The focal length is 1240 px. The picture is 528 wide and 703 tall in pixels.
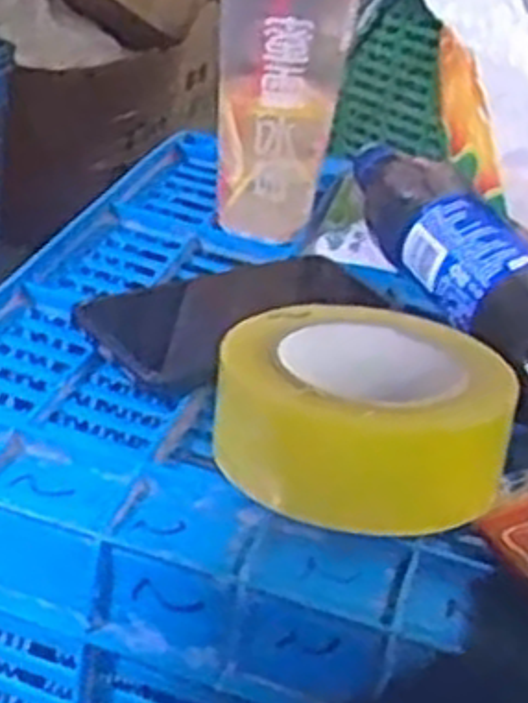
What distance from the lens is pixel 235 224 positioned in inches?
29.64

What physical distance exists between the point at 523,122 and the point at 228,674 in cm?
32.3

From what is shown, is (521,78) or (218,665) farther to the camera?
(521,78)

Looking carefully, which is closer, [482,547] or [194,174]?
[482,547]

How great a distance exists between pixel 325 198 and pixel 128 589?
0.370 metres

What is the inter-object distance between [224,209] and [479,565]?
13.18 inches

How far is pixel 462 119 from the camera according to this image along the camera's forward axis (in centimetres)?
69.7

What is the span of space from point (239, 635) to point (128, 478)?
0.082 meters

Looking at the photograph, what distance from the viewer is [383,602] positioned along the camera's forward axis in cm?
48.3

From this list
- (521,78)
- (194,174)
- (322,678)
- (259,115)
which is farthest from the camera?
(194,174)

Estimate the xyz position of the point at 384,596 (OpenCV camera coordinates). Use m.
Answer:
(0.046, 0.094, 0.485)

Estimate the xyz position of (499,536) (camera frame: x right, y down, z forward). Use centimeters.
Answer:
(9.2, 7.3, 50.2)

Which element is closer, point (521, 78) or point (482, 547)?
point (482, 547)

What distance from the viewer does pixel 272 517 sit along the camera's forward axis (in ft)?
1.667

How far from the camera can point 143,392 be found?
0.574m

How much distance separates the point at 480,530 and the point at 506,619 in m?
0.048

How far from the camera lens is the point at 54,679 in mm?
529

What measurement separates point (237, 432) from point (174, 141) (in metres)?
0.393

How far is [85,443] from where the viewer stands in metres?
0.538

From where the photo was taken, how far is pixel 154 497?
1.705ft

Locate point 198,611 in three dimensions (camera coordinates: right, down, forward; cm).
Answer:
(-2.6, 10.3, 49.3)

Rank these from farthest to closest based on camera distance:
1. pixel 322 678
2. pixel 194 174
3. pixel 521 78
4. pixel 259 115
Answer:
pixel 194 174 → pixel 259 115 → pixel 521 78 → pixel 322 678

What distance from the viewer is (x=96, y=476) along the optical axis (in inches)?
20.79
